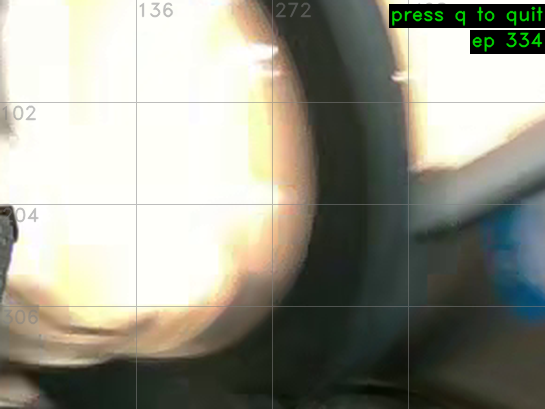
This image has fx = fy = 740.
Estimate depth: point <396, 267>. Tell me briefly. Its depth is about 14.3 inches.
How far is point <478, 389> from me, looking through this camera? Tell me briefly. Close to 15.5 inches.
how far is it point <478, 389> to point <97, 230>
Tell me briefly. Straight line: 8.9 inches.
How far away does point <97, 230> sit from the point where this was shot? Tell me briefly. Estimated at 16.4 inches.
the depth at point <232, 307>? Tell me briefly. Approximately 15.7 inches.
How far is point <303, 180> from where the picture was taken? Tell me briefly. Estimated at 13.8 inches.
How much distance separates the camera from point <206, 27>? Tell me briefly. The camera is 13.8 inches from point <206, 27>.
